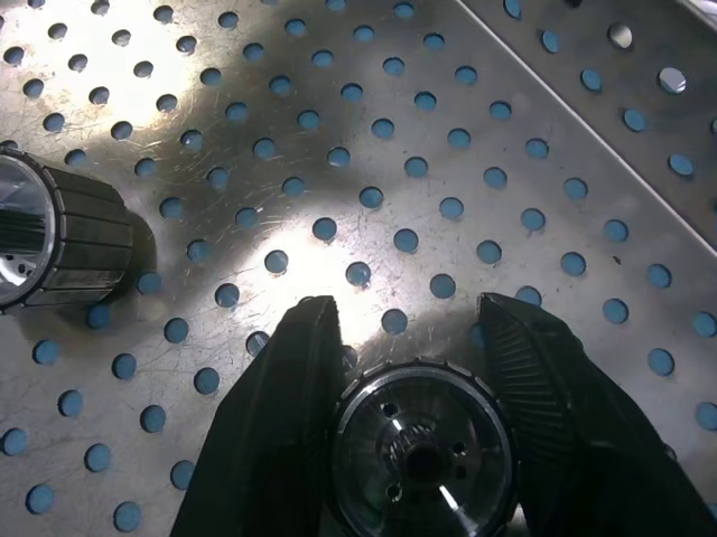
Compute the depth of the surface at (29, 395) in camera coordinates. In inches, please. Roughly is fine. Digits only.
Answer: 4
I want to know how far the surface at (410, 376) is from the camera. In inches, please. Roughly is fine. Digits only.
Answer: 3
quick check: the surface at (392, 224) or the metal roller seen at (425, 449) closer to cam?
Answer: metal roller seen at (425, 449)
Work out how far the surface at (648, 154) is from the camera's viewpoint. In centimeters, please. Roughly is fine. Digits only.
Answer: 12
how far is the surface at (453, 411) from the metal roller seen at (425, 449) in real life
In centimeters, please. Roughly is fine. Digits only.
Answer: 1
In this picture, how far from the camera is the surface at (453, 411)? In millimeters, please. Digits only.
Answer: 87
